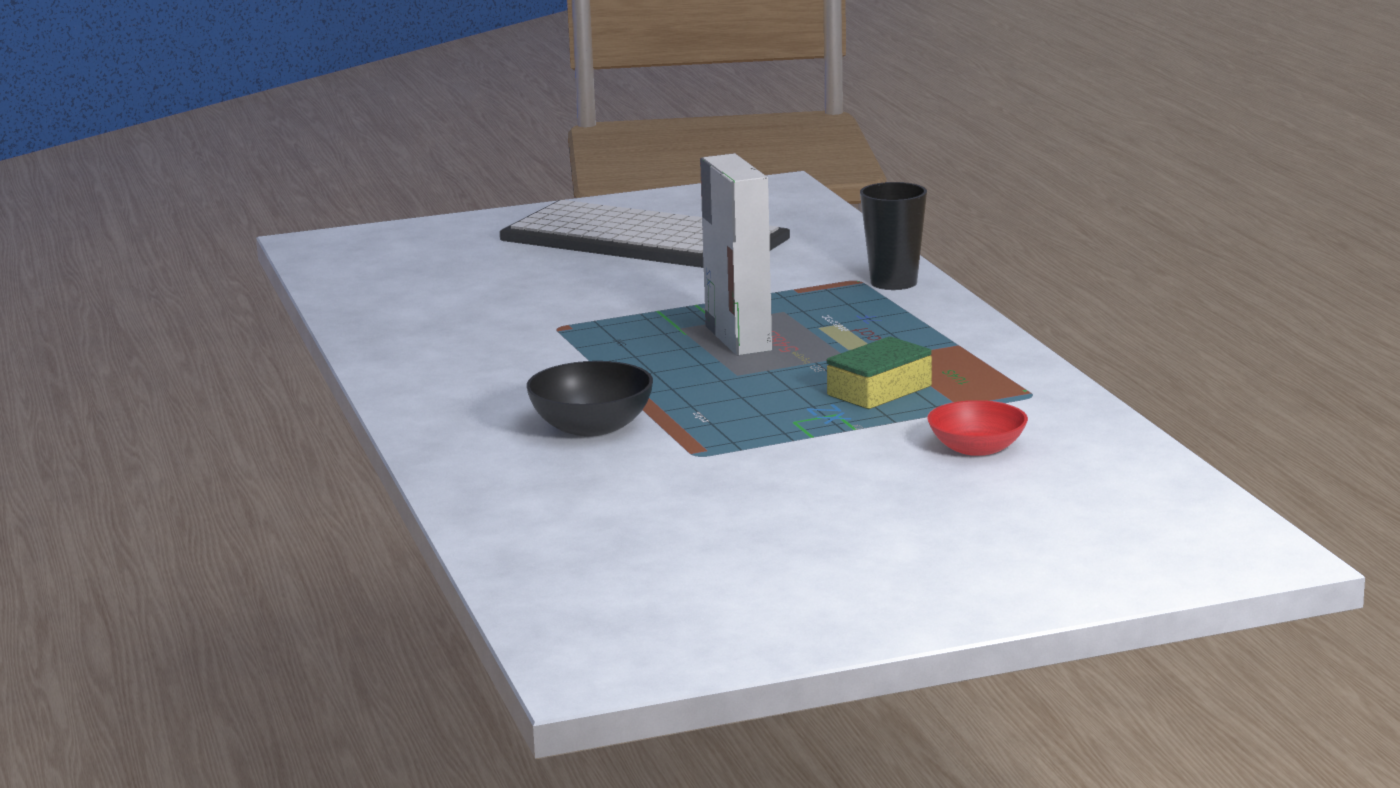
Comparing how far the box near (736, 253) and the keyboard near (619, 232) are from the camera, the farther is the keyboard.
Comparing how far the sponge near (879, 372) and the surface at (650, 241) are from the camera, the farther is the surface at (650, 241).
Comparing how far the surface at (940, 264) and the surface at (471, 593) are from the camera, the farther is the surface at (940, 264).
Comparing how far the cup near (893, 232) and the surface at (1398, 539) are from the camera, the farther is the surface at (1398, 539).
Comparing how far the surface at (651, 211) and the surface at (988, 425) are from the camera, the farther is the surface at (651, 211).
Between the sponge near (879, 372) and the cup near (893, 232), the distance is 0.34 meters.
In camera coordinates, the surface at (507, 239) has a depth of 2.91 meters.
